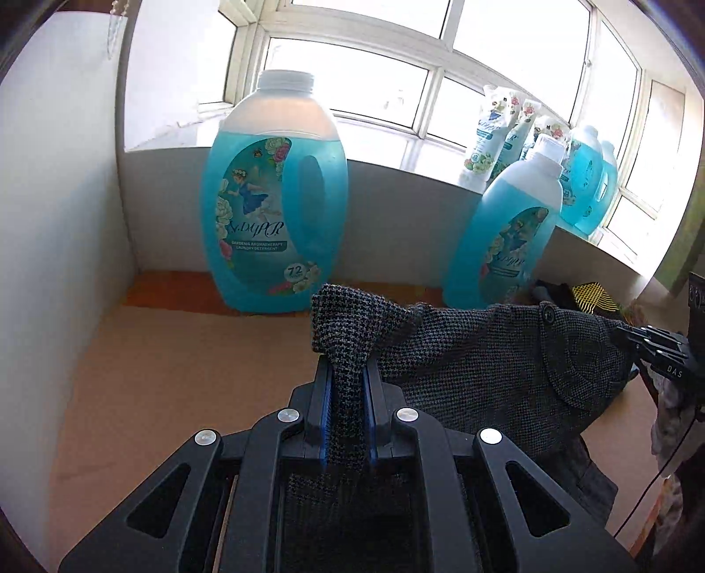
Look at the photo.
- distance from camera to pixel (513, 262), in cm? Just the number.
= 36.9
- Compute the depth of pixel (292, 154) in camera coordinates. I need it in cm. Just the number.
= 24.2
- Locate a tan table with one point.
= (176, 366)
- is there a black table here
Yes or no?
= No.
